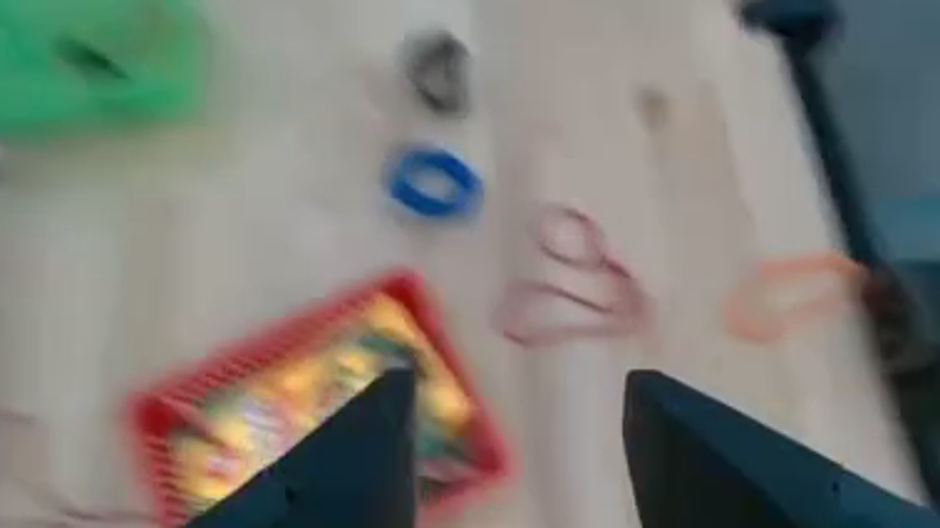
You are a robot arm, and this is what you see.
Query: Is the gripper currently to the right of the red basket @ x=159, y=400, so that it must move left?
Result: Yep
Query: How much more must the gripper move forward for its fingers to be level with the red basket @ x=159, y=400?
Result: The forward offset of the red basket @ x=159, y=400 from the gripper's fingertips along the approach axis is 0.233 m.
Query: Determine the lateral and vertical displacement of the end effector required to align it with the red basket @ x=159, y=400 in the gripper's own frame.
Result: Aligning the claw with the red basket @ x=159, y=400 in the gripper's frame takes 0.147 m left and 0.137 m down.
